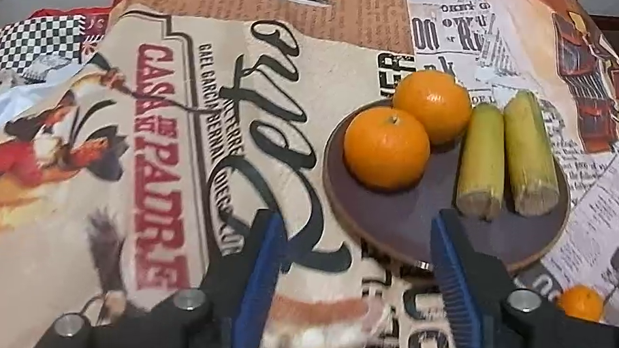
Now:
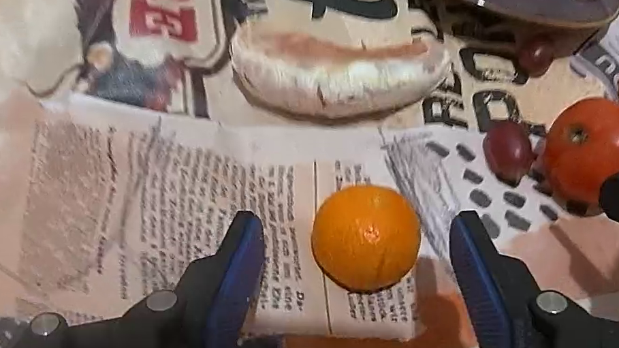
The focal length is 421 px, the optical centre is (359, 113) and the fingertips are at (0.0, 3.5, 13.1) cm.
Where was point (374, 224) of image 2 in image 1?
out of view
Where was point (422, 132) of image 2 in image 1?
out of view
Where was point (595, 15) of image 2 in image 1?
[535, 248]
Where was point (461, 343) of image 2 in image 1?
out of view
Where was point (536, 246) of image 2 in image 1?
out of view
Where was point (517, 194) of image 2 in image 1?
out of view
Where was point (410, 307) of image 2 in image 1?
out of view
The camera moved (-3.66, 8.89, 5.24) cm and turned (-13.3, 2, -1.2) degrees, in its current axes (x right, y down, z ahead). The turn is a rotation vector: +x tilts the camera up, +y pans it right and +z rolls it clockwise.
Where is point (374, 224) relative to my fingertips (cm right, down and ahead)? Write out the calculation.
Match in image 1: out of view, so can't triangulate
Estimated depth ≈ 13.0 cm
Right of the camera = (x - centre x) · depth / focal length = (374 - 359) · 13.0 / 421 = 0.5 cm
Down from the camera = (y - centre y) · depth / focal length = (224 - 113) · 13.0 / 421 = 3.4 cm
From the fingertips = (right, down, depth) - fingertips = (0.5, 3.4, 13.0) - (0.0, 3.5, 13.1) = (0.5, -0.1, -0.1) cm
If I closed now, would that point be between the fingertips? yes
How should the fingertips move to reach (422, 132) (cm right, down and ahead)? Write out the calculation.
Match in image 1: out of view, so can't triangulate
Estimated depth ≈ 18.2 cm
Right of the camera = (x - centre x) · depth / focal length = (422 - 359) · 18.2 / 421 = 2.7 cm
Down from the camera = (y - centre y) · depth / focal length = (132 - 113) · 18.2 / 421 = 0.8 cm
From the fingertips = (right, down, depth) - fingertips = (2.7, 0.8, 18.2) - (0.0, 3.5, 13.1) = (2.7, -2.7, 5.1) cm
If I closed now, would that point be between the fingertips? no
